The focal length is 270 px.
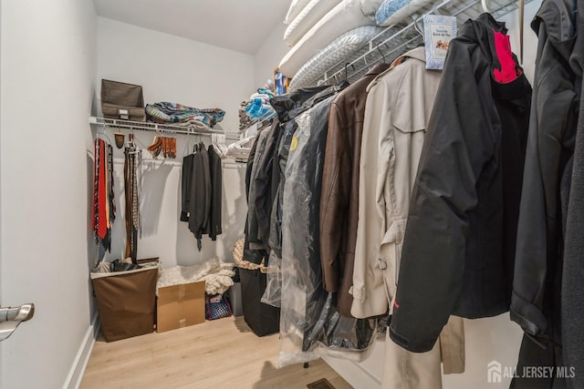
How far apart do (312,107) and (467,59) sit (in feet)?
2.10

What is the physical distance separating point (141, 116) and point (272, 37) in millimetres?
1549

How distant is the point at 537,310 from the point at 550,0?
0.61 m

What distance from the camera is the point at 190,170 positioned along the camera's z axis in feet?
8.56

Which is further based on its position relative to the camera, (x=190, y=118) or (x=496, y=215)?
(x=190, y=118)

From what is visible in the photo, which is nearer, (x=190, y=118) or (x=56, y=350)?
(x=56, y=350)

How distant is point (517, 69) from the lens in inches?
28.1

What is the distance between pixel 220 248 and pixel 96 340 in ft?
4.24

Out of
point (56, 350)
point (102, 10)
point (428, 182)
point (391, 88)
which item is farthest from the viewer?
point (102, 10)

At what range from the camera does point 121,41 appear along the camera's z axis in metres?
2.65

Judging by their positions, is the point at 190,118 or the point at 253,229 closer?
the point at 253,229

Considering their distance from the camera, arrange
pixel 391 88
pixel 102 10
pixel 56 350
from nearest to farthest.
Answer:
pixel 391 88
pixel 56 350
pixel 102 10

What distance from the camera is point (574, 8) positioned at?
0.52m

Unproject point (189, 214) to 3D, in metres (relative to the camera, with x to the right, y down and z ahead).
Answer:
(-0.99, 0.19, 2.59)

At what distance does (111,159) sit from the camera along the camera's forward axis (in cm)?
235

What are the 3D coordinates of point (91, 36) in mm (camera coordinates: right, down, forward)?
(-1716, -1353, 2301)

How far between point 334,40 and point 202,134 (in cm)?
195

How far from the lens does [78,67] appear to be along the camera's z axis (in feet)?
6.00

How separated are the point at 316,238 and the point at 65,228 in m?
1.43

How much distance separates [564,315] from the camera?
443 millimetres

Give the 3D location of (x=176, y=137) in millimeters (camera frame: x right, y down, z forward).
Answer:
(-1225, -610, 2850)

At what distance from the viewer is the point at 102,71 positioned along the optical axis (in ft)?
8.41

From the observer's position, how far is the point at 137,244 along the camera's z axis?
2611 millimetres
